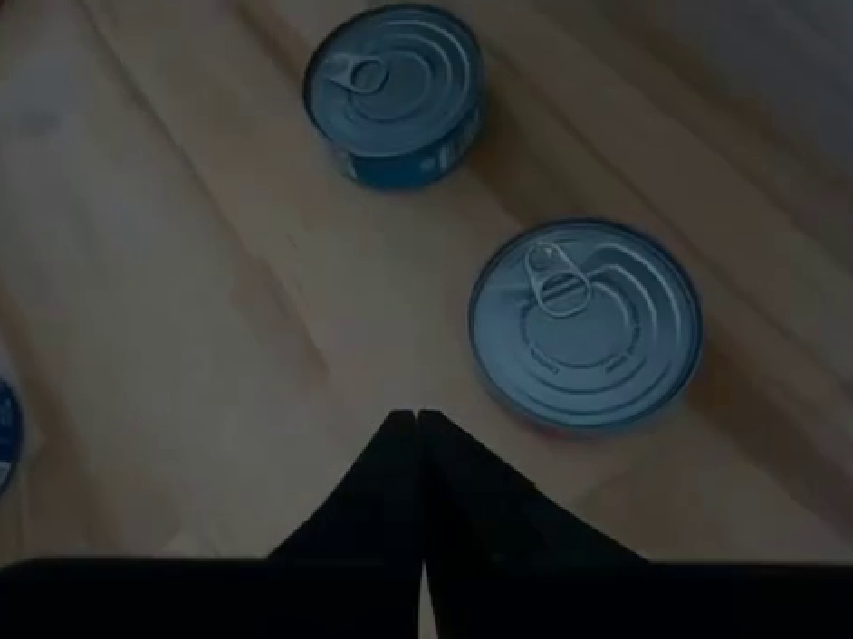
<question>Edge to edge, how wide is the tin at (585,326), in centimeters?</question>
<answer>I'd estimate 8.4 centimeters.</answer>
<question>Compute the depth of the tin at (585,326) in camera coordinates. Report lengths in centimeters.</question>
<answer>Estimated at 22.5 centimeters.</answer>
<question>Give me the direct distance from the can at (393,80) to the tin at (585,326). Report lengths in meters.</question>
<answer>It comes to 0.145 meters.</answer>
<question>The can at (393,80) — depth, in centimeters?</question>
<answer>Somewhere near 27.5 centimeters.</answer>
